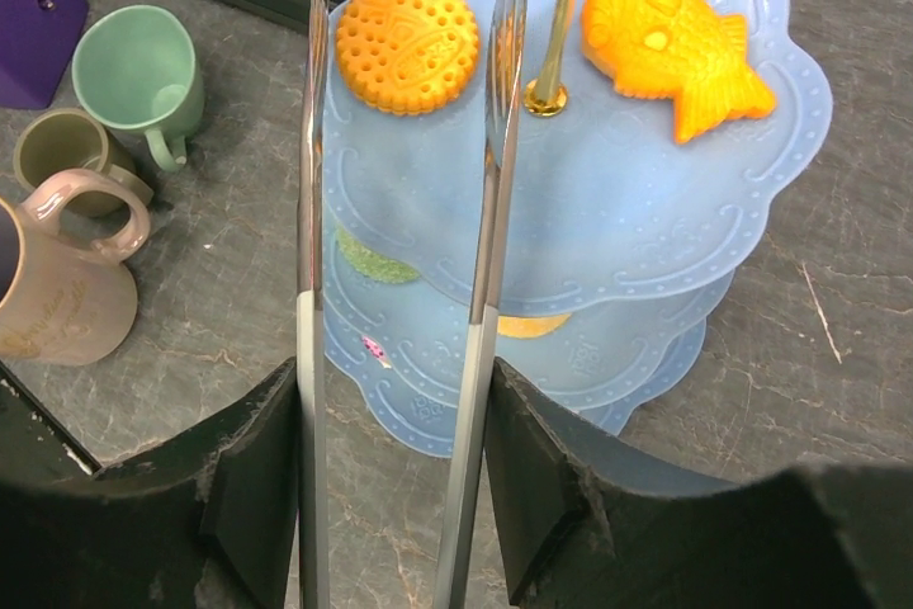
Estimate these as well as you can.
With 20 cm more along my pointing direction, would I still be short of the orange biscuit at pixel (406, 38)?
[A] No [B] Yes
[A] No
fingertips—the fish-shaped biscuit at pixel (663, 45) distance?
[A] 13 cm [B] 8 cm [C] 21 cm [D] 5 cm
[A] 13 cm
